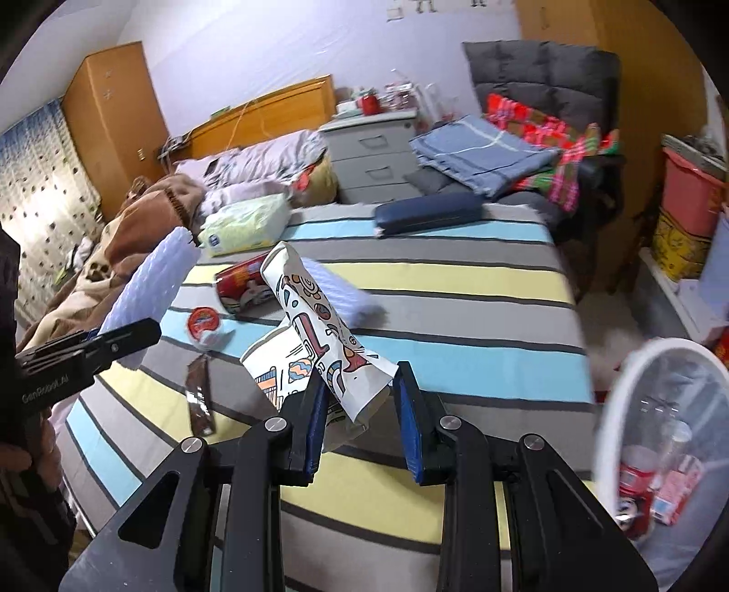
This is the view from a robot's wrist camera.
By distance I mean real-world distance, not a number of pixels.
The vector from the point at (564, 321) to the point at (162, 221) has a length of 86.0 centimeters.
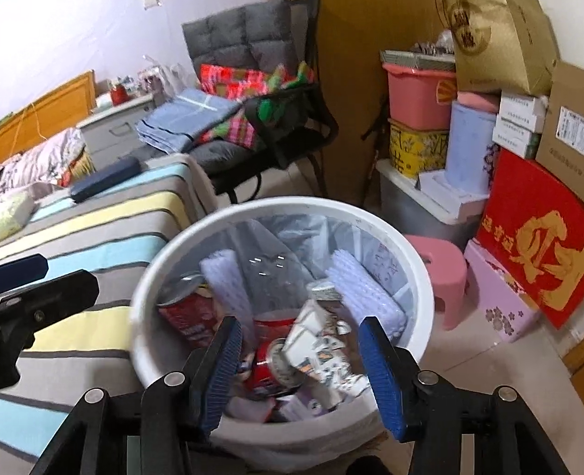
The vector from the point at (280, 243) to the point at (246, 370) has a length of 14.5 centimeters.
